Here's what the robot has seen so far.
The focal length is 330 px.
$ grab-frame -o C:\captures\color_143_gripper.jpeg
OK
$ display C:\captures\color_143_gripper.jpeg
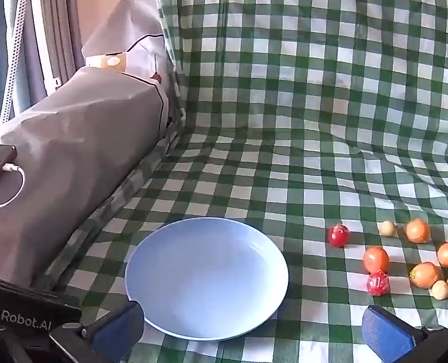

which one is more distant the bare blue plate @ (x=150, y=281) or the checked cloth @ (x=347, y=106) The checked cloth.
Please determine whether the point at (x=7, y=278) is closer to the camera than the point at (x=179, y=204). Yes.
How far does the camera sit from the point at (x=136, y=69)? 684mm.
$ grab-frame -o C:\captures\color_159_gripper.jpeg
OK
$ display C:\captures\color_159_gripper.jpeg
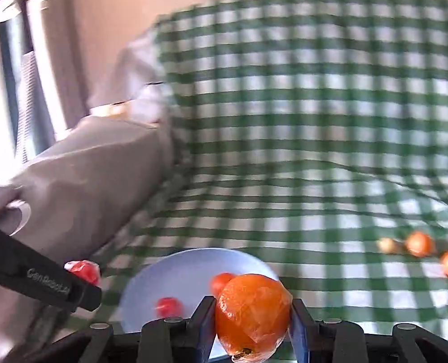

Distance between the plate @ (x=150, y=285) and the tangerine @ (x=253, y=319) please 344mm.
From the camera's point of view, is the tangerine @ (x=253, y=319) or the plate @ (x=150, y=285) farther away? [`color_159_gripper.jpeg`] The plate.
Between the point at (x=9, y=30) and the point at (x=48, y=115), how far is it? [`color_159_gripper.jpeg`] 326mm.
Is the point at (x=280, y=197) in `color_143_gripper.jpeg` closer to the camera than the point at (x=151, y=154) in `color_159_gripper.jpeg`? Yes.
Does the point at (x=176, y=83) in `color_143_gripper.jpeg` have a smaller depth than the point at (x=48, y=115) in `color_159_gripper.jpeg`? Yes.
